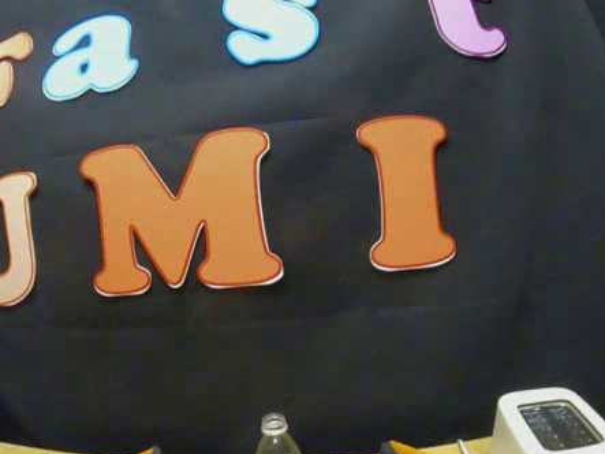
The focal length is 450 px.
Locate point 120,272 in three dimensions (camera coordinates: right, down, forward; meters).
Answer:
(-0.340, 0.094, 0.765)

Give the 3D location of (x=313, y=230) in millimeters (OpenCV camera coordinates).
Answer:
(20, 7, 768)

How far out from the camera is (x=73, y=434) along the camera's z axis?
2.525 ft

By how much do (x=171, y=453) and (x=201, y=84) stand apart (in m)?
0.846

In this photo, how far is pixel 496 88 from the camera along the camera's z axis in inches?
30.10

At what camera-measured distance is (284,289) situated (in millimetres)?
769

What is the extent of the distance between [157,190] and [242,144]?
180 mm

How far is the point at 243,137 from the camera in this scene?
0.759 metres

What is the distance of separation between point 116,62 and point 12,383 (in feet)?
2.730

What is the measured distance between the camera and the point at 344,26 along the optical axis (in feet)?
2.503

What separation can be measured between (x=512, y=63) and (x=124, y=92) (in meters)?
0.775

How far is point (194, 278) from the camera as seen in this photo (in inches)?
30.17

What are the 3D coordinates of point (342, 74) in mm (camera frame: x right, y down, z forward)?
(77, -320, 763)

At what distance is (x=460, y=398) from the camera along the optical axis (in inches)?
30.35

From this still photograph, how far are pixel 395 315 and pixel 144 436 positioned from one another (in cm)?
58.9

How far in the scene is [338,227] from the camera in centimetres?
76.8

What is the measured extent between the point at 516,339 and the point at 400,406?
27.7 centimetres

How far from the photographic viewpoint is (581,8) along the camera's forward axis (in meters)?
0.742
